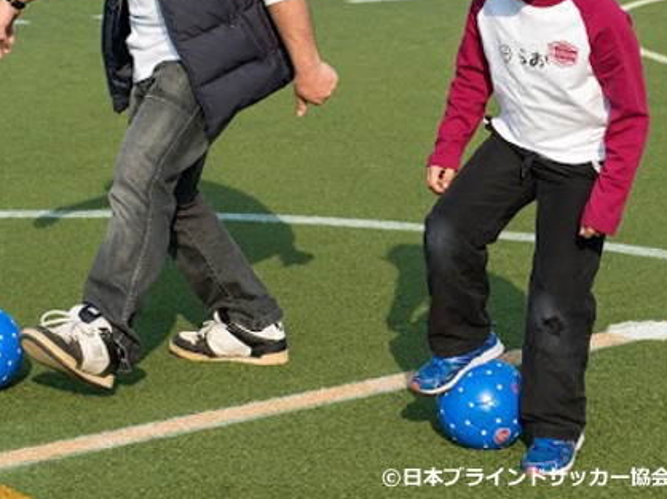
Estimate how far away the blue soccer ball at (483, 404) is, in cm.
568.0
